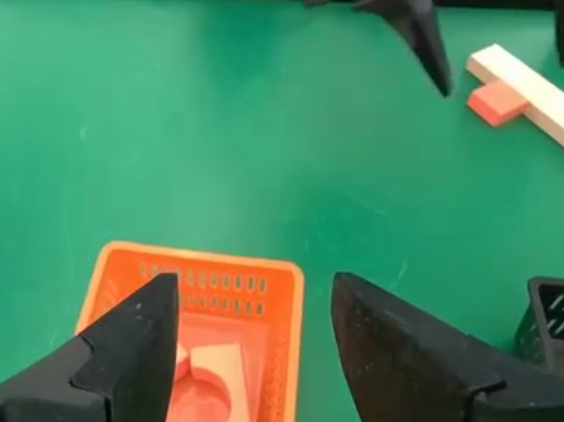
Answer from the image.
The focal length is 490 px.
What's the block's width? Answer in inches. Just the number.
1.4
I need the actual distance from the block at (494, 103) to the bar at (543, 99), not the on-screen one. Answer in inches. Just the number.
1.5
